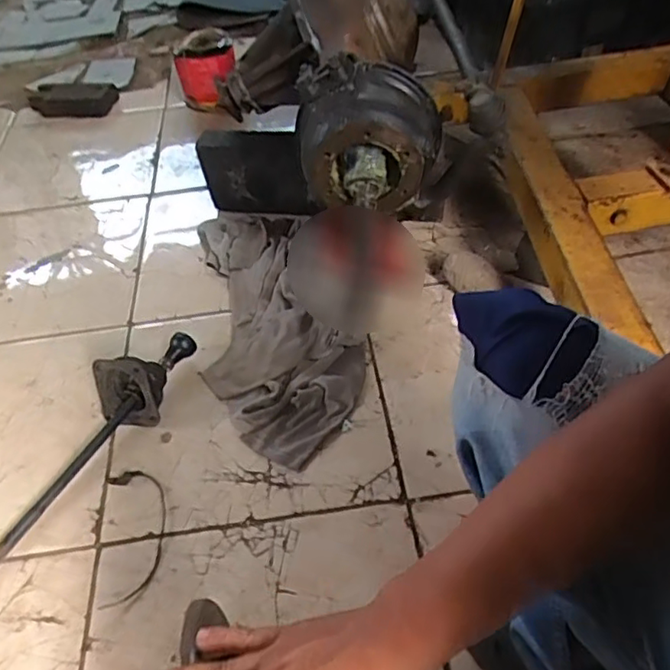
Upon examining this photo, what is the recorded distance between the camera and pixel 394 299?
40.14 inches

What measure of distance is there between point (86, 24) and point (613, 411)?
1.911m

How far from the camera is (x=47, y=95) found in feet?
4.700

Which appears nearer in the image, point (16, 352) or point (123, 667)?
point (123, 667)

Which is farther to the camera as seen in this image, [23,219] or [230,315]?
[23,219]

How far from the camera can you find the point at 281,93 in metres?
1.024

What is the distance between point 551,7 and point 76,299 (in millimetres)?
908

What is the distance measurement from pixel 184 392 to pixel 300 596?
36.4 cm

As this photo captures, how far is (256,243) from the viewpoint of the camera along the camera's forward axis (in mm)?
1096

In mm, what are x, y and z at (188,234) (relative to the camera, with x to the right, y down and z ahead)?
(-279, -192, 1158)

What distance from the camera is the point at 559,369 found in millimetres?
411

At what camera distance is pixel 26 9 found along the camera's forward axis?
1.866 metres

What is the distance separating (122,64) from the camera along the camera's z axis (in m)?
1.613

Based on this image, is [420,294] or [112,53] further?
[112,53]

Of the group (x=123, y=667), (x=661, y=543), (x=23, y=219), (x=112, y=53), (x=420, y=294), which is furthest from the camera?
(x=112, y=53)

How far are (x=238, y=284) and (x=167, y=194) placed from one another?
1.175 feet

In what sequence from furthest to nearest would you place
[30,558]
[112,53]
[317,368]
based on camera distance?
[112,53], [317,368], [30,558]

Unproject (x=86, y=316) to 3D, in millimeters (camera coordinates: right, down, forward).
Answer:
(-433, -33, 1057)

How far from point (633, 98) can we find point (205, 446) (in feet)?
3.066

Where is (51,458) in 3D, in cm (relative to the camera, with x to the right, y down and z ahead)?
(-40.1, 17.5, 86.1)

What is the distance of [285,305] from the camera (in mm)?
1003

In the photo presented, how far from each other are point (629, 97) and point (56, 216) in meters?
1.109

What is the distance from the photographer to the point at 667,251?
0.987 meters
